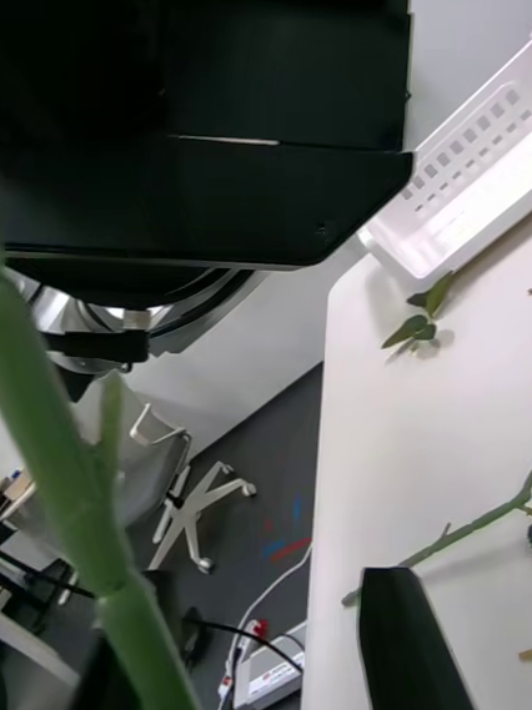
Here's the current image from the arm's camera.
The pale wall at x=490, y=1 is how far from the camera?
Approximately 181.4 cm

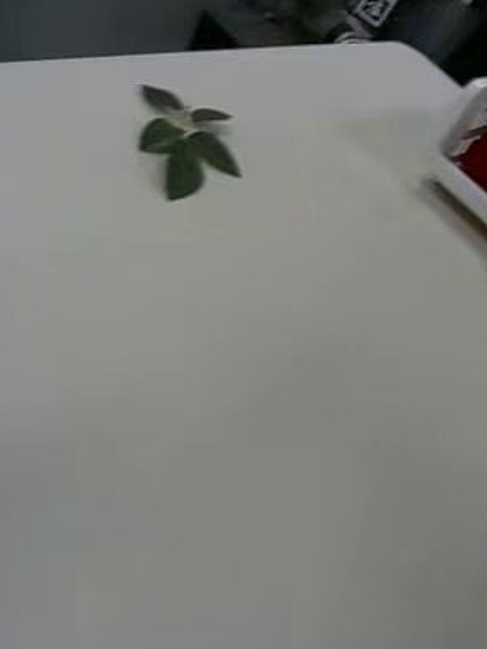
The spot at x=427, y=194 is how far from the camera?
Approximately 76.4 cm

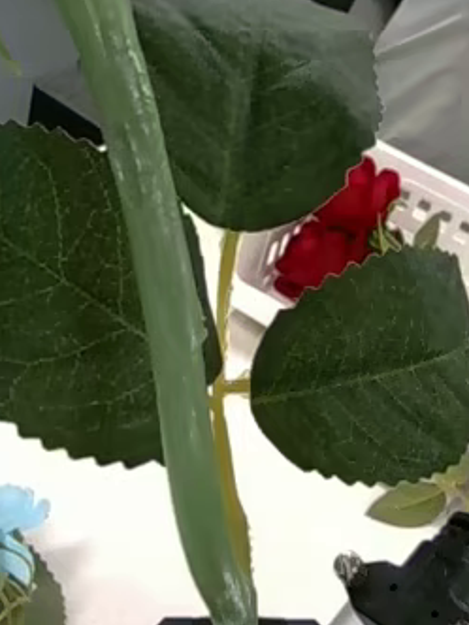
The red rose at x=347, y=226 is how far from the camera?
Approximately 67.2 cm

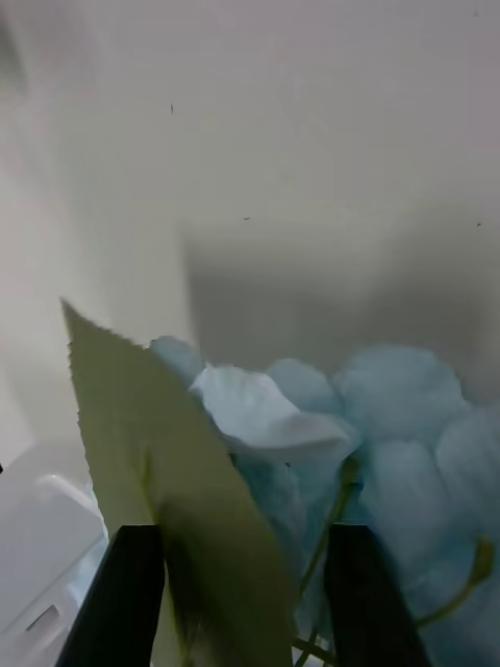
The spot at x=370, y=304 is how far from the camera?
Approximately 10.2 cm

